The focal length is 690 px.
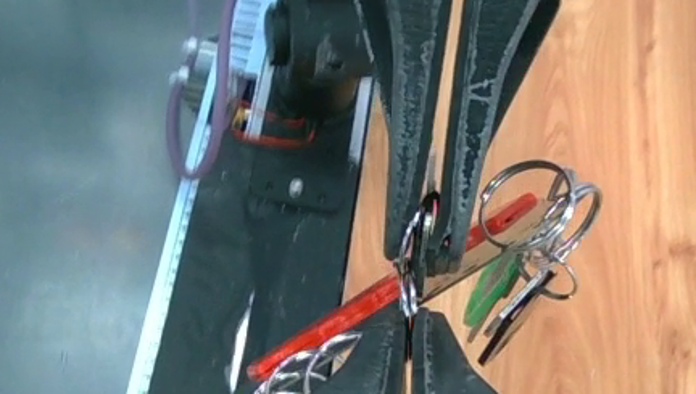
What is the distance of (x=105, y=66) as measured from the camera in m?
0.563

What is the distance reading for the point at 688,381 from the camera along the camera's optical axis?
0.515 meters

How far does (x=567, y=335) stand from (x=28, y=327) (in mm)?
386

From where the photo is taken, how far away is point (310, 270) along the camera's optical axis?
511 mm

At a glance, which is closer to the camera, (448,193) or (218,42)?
(448,193)

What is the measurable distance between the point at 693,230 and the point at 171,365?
439 millimetres

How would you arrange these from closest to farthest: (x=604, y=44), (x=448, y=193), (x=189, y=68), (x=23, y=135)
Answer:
1. (x=448, y=193)
2. (x=23, y=135)
3. (x=189, y=68)
4. (x=604, y=44)

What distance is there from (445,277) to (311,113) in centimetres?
39.6

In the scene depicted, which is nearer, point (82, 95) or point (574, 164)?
point (82, 95)

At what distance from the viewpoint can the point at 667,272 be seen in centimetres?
55.4

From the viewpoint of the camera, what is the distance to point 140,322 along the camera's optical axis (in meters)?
0.482

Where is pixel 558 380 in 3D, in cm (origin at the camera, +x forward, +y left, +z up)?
(50.2, -15.9, -13.9)

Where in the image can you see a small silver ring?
[405,269]

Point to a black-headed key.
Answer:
[513,325]

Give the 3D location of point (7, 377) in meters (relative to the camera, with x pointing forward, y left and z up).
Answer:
(0.456, 0.218, -0.117)

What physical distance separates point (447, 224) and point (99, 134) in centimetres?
45.6

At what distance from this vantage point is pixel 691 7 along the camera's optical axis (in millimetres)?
685

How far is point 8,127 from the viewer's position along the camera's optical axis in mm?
530

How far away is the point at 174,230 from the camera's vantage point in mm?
512
